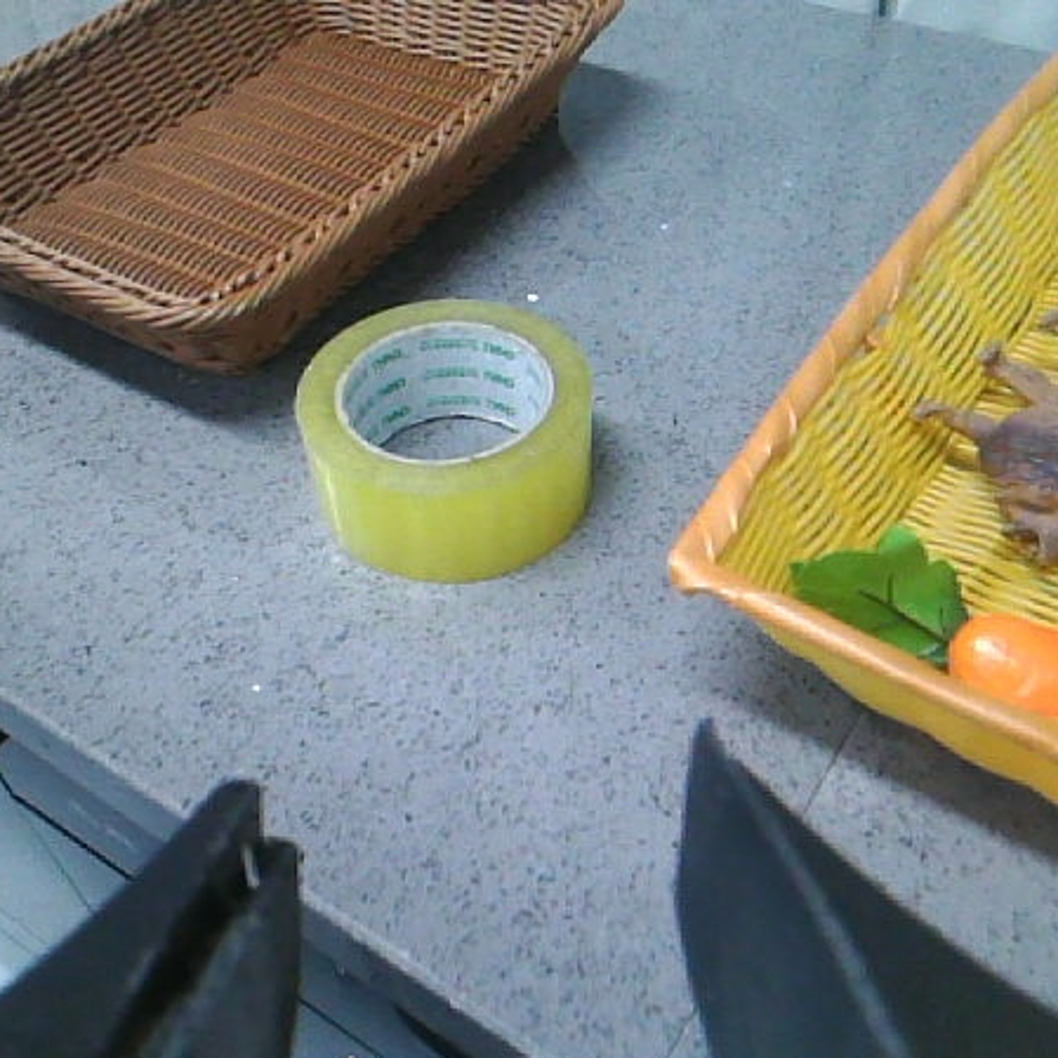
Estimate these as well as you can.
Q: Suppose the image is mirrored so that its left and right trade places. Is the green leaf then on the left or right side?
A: Left
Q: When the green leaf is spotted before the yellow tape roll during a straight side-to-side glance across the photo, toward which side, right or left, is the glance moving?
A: Left
